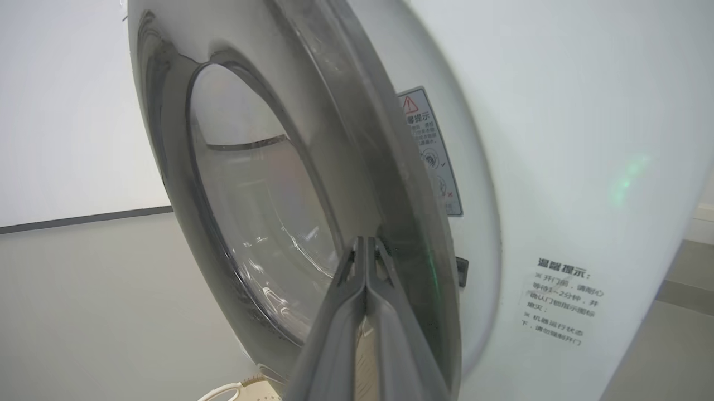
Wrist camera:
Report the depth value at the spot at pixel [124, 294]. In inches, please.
Maybe 35.6 in.
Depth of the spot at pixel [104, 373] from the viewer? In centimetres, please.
It's roughly 62.6 cm from the lens.
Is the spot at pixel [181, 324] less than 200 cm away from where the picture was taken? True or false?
True
